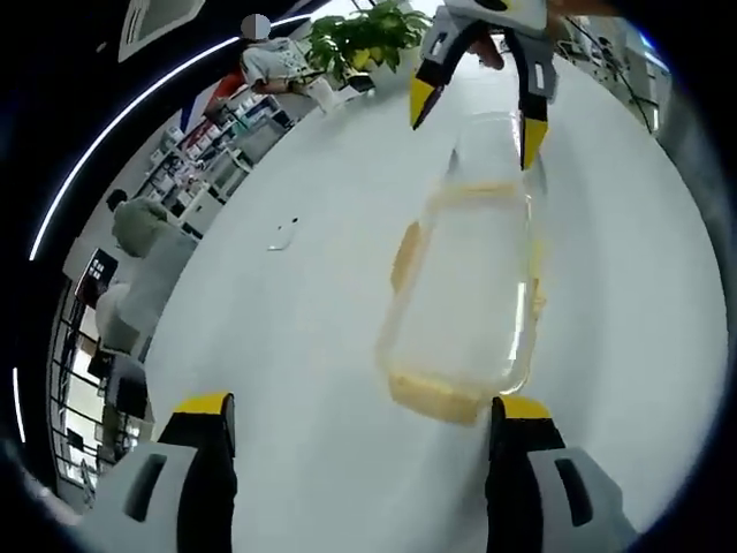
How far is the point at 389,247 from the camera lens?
9.19 inches

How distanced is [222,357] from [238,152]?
2.789m

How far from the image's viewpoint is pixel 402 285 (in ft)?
0.669

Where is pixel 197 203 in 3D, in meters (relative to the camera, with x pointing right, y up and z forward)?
(-1.828, 0.893, 2.105)

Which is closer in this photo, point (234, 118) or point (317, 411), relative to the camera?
point (317, 411)

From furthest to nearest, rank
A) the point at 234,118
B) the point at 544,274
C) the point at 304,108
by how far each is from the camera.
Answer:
the point at 234,118
the point at 304,108
the point at 544,274

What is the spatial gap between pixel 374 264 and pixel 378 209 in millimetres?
81

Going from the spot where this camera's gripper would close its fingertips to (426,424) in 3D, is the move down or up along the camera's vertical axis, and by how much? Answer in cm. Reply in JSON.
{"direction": "down", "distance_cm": 4.1}

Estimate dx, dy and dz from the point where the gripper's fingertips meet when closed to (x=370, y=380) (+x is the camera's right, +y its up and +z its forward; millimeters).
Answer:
(7, -22, 51)

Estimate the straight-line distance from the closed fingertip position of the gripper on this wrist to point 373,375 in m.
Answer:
0.056

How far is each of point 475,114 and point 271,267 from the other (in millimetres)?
400

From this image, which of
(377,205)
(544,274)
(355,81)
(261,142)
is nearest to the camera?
(544,274)

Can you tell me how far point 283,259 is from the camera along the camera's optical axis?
1.059 ft

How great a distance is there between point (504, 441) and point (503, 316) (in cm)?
10.2

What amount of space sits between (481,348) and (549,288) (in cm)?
6.7

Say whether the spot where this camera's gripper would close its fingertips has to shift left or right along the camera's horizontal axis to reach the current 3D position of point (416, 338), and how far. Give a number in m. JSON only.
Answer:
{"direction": "right", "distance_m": 0.041}

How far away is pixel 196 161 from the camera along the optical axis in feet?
11.387

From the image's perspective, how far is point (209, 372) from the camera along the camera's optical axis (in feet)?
0.968

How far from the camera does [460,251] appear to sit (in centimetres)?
19.0

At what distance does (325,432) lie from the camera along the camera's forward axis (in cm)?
16.8

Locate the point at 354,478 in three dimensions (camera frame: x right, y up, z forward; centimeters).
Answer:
(-0.7, -14.2, 13.7)

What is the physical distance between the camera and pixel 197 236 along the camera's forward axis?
2186mm

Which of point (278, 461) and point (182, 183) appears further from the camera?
point (182, 183)

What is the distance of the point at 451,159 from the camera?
0.841ft

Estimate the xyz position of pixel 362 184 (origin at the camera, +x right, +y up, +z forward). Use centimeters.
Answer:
(-0.3, 13.9, 32.1)

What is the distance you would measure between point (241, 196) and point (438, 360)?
0.777m

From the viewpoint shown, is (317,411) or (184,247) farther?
(184,247)
